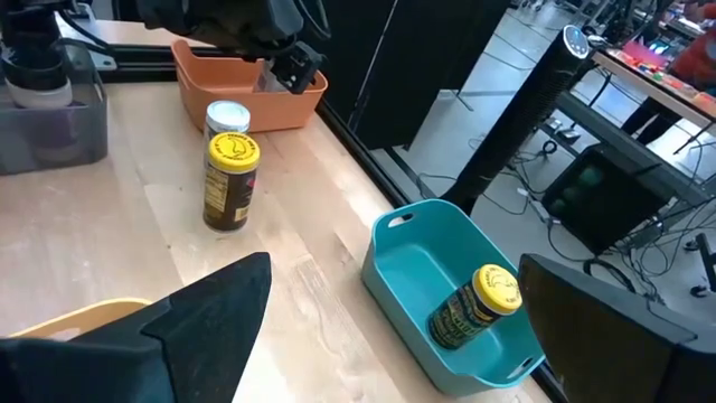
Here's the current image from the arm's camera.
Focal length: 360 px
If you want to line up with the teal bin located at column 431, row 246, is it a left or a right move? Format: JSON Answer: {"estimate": "right"}
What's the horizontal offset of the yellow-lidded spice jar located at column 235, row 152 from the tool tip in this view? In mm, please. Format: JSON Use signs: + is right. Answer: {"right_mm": -133}
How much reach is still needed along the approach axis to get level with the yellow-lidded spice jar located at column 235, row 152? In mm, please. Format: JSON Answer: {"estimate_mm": 250}
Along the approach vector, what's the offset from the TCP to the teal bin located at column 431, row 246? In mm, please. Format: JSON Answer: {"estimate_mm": 337}
